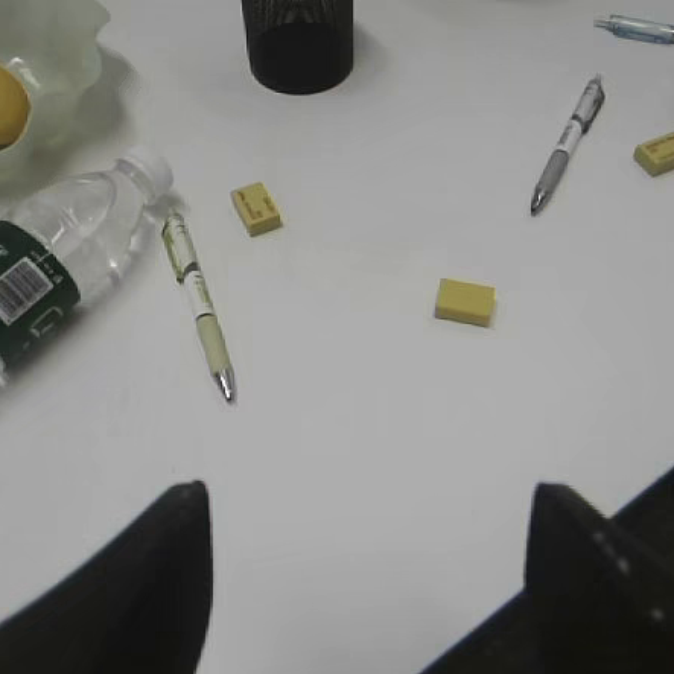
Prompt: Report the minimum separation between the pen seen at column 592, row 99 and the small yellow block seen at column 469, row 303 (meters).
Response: 0.074

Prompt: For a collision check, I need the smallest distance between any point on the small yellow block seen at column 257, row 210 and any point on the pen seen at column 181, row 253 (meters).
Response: 0.032

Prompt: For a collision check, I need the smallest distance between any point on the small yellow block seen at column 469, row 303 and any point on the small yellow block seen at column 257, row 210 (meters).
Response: 0.107

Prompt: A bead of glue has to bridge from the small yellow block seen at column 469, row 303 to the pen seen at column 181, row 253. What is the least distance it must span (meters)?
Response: 0.116

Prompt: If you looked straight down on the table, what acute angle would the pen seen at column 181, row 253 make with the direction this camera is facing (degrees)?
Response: 18

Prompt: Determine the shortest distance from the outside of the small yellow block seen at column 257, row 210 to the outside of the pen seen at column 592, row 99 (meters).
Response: 0.155

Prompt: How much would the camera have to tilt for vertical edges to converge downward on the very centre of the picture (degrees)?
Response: 35

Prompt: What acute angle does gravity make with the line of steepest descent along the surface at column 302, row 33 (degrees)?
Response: 2

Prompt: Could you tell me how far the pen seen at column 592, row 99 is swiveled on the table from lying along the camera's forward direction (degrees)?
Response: 29

